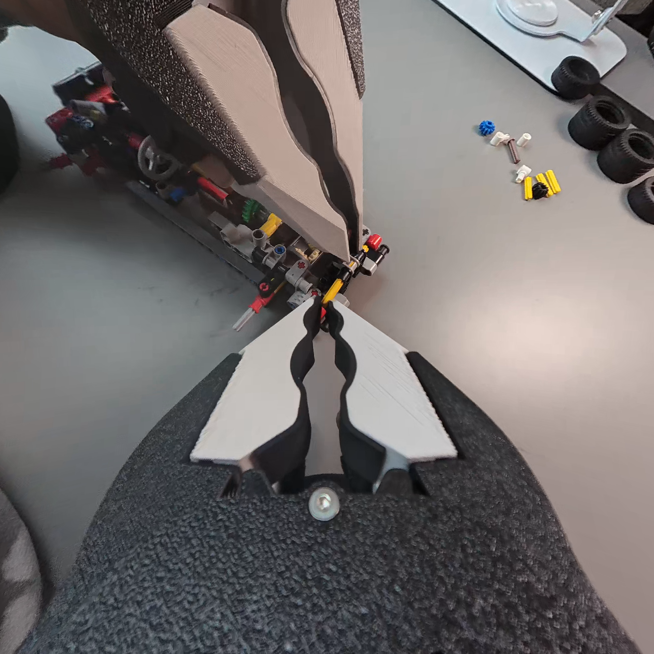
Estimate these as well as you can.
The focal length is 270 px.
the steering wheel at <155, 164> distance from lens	0.163 meters
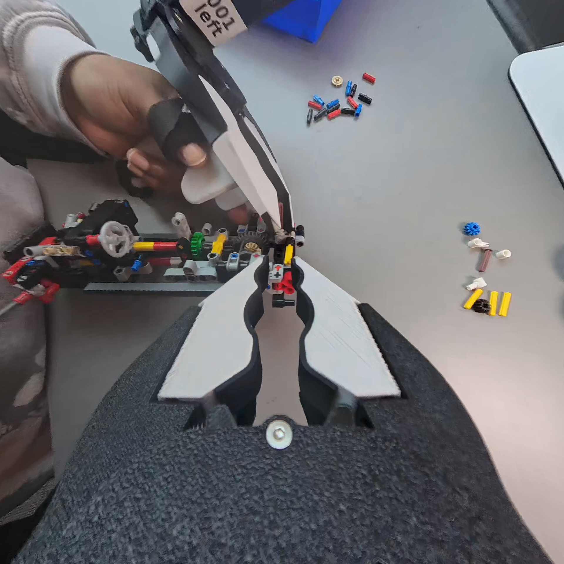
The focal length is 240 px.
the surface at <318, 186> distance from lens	0.252 meters
